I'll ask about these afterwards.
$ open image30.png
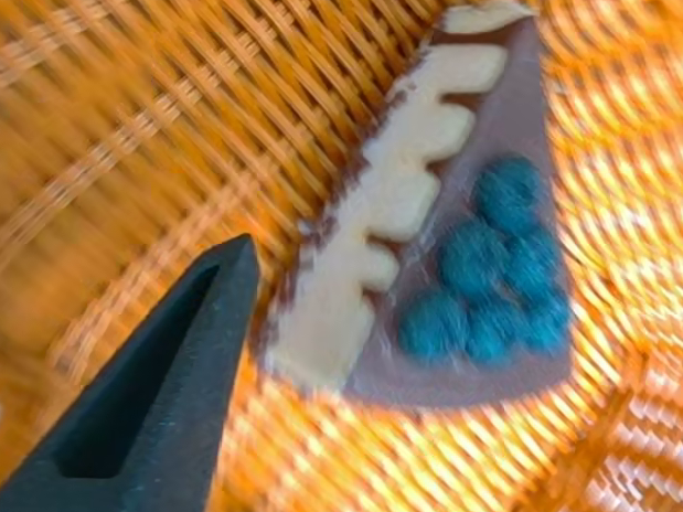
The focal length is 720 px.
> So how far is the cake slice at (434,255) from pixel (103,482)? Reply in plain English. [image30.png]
I'd say 0.084 m.
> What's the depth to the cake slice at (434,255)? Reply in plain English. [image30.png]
Maybe 0.146 m.
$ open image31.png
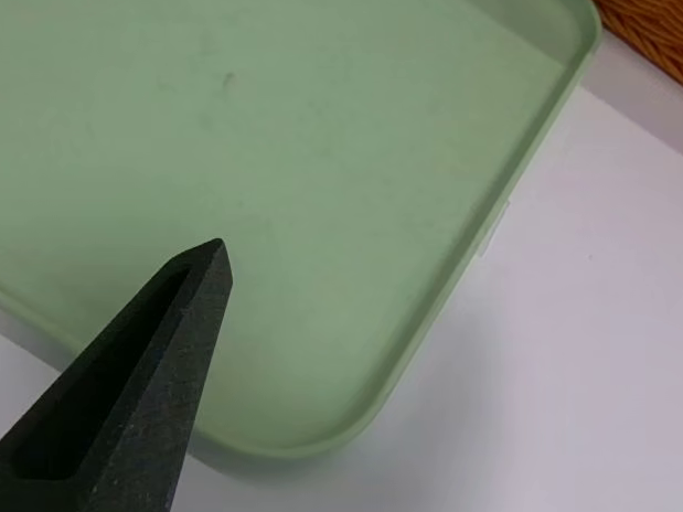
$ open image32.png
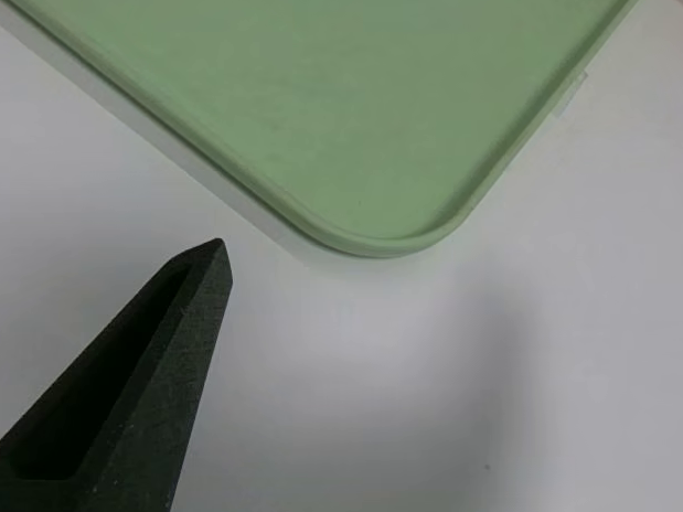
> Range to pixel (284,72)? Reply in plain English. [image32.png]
Around 0.233 m.
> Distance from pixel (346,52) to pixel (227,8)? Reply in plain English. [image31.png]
~0.048 m
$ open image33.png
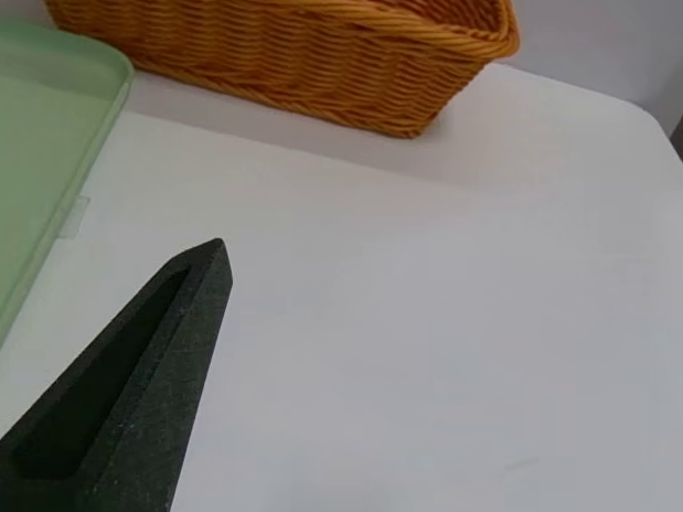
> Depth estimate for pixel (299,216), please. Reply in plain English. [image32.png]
Close to 0.203 m.
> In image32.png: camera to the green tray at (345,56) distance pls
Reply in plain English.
About 0.242 m from the camera.
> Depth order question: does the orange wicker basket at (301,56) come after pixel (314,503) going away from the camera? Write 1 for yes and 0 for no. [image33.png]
1
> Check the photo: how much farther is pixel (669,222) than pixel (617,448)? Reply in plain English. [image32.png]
0.047 m.
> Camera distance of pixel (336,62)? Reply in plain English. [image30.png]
I'd estimate 0.184 m.
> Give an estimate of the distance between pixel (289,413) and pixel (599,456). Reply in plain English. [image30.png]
Around 0.115 m.
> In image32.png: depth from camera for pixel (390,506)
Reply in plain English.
I'd say 0.180 m.
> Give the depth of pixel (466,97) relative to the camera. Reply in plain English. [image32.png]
Depth: 0.248 m.
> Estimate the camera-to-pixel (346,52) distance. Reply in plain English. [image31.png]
I'd estimate 0.290 m.
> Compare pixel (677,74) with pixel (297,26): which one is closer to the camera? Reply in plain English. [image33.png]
Pixel (297,26), by the look of it.
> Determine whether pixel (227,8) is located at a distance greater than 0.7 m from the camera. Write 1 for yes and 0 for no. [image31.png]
0
